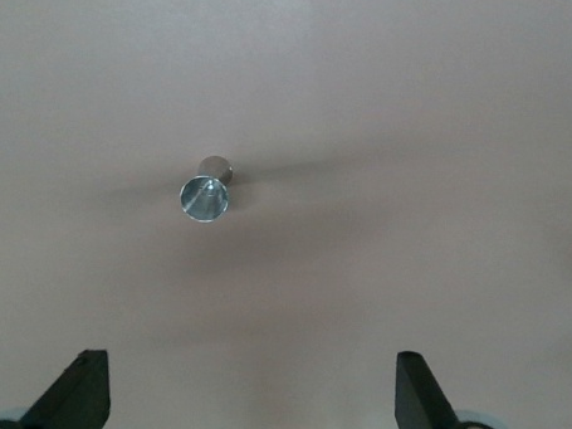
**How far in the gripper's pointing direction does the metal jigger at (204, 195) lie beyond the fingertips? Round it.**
Still 13 in.

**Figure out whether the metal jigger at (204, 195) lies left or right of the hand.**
My answer: left.

